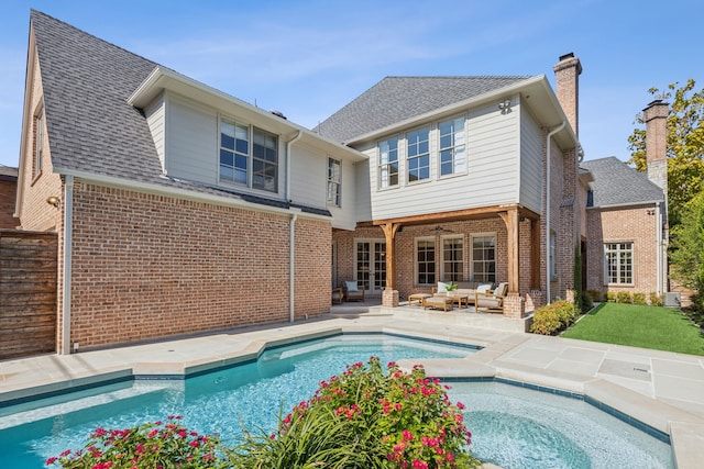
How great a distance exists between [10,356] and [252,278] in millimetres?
4586

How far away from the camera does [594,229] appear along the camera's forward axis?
16578 millimetres

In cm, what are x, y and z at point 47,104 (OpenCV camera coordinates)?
(-604, -258, 683)

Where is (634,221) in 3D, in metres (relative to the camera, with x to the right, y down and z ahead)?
(12.77, -0.60, 15.57)

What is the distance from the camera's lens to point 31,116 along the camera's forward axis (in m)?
9.79

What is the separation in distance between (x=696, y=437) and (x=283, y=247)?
28.0 ft

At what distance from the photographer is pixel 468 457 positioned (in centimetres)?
230

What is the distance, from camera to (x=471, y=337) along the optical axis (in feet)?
25.7

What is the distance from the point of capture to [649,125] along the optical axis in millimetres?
16297

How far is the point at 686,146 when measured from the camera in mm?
18422

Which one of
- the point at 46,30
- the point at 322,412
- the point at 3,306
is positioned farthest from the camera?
the point at 46,30

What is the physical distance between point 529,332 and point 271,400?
268 inches

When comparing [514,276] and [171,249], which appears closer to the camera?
[171,249]

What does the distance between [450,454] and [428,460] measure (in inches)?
5.9

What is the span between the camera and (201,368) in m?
5.62

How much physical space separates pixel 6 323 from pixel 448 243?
40.2 ft

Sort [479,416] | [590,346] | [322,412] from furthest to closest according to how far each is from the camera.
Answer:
[590,346] > [479,416] > [322,412]

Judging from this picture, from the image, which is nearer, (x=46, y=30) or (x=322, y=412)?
(x=322, y=412)

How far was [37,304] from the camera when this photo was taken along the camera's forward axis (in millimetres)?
6148

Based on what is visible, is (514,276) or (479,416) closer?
(479,416)

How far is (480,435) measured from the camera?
3791mm

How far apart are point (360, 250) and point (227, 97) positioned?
27.2ft

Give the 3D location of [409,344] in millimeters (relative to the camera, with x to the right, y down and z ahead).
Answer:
(1382, 2632, 8234)
